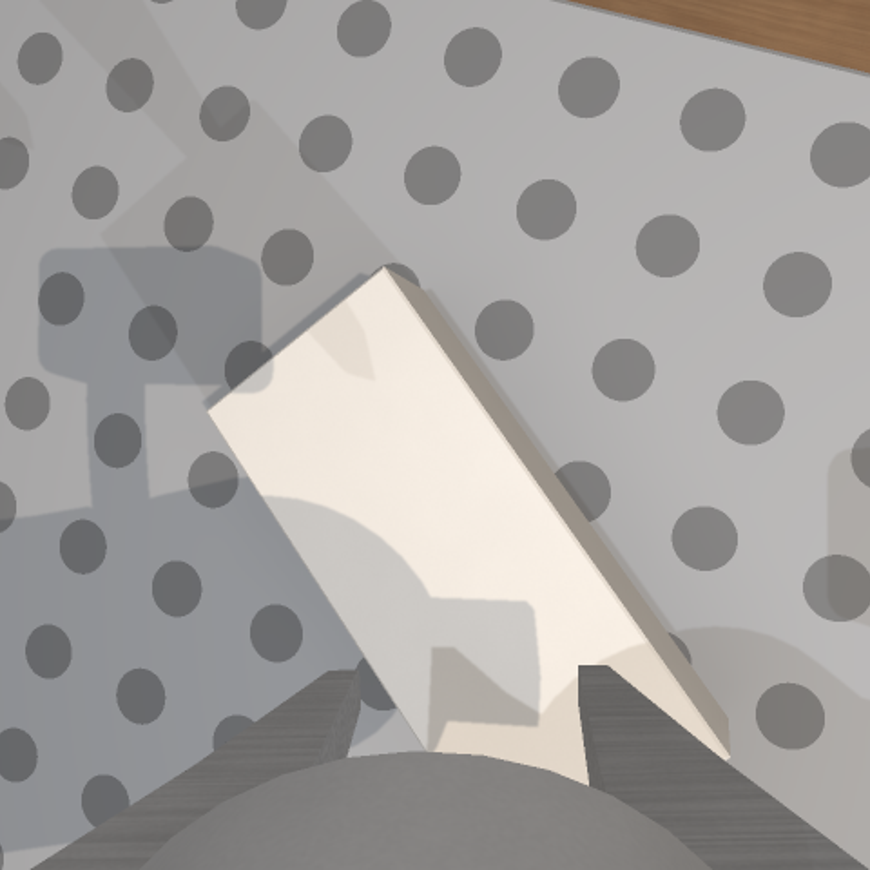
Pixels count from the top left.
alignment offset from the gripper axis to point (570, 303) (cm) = right: 2.5; up: 7.2
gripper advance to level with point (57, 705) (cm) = 10.2
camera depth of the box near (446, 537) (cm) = 22.4
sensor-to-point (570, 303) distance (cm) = 25.3
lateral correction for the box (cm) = left: 0.8
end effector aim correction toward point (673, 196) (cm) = right: 5.4; up: 10.2
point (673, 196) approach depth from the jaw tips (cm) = 9.2
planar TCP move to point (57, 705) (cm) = left: 14.0; down: 5.9
